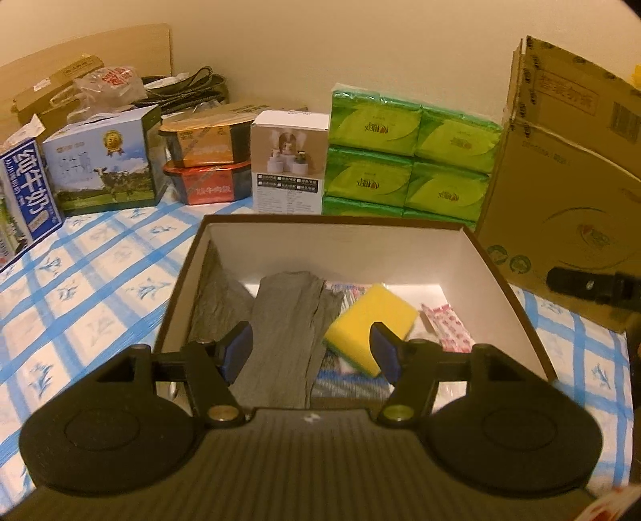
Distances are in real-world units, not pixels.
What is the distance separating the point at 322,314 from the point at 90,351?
0.312m

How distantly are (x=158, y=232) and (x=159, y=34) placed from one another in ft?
4.454

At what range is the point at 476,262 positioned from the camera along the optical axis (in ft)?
1.095

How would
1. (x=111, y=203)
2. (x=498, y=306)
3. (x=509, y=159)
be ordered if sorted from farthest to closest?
(x=111, y=203) → (x=509, y=159) → (x=498, y=306)

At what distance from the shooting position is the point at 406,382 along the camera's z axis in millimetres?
73

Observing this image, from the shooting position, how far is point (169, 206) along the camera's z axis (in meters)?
0.583

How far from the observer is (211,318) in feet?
1.047

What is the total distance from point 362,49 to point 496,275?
89.7cm

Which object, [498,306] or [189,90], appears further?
[189,90]

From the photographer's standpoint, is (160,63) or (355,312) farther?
(160,63)

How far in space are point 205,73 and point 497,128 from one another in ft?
4.049

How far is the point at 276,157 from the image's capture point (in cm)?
48.3

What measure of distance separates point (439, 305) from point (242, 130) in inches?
17.86

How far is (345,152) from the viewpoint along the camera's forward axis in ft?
1.401

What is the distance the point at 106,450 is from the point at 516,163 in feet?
1.606

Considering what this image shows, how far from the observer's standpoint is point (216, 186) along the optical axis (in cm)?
57.5

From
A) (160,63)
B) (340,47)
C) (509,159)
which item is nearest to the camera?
(509,159)

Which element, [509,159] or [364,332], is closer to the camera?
[364,332]

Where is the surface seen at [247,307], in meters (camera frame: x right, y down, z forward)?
(-0.079, 0.066, 0.360)

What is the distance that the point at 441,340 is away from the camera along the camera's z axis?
0.343 m

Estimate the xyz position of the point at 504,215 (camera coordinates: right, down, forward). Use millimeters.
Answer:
(305, -61, 400)

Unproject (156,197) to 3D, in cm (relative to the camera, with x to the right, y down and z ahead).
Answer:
(-33.9, -12.3, 58.5)

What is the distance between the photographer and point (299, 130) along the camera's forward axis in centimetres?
44.8
